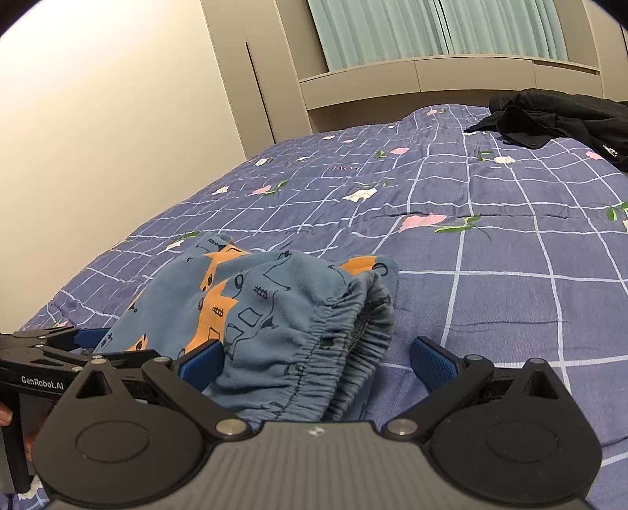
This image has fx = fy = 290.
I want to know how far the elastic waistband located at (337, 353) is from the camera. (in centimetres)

11.3cm.

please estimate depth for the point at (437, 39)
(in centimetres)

134.6cm.

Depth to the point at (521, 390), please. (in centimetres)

6.3cm.

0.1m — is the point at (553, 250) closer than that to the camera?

No.

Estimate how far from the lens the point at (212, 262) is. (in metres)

0.228m.

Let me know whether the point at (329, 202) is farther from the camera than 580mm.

No.

